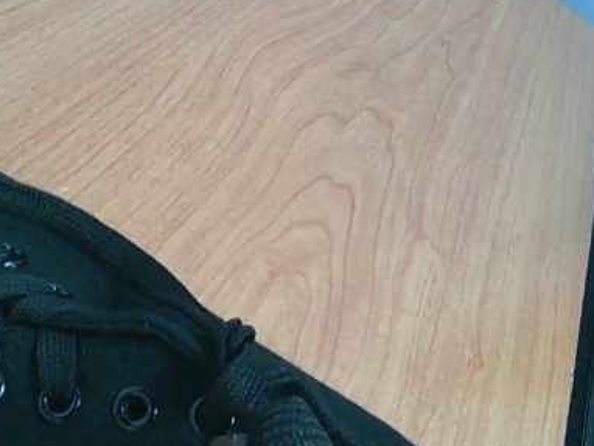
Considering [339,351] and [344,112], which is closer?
[339,351]

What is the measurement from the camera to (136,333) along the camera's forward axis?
12.9cm

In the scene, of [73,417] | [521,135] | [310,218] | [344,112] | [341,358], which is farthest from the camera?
[521,135]

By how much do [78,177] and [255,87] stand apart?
0.10 m

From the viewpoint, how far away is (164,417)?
126 mm

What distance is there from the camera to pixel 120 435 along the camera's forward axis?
12.3 cm

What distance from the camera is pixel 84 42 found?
252 mm

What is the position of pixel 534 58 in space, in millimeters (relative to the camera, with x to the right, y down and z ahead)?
(164, -114, 441)

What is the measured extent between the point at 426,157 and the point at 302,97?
0.07m

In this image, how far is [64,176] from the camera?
0.21 m

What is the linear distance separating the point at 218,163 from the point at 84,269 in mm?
102

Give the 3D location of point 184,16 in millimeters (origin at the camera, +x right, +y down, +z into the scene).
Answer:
(-54, -98, 291)

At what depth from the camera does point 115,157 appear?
0.23 meters

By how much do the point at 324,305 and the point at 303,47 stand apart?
151 mm

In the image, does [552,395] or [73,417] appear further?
[552,395]

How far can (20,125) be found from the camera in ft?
0.71

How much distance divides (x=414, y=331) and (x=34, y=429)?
0.542ft

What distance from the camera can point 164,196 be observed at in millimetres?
228

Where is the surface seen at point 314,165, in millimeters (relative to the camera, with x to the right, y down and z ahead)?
(8, -25, 276)

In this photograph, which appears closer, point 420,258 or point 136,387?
point 136,387

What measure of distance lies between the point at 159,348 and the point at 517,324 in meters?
0.20

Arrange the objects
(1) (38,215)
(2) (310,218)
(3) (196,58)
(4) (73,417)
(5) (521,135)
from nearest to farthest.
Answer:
(4) (73,417), (1) (38,215), (2) (310,218), (3) (196,58), (5) (521,135)

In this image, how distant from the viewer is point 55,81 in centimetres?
23.3
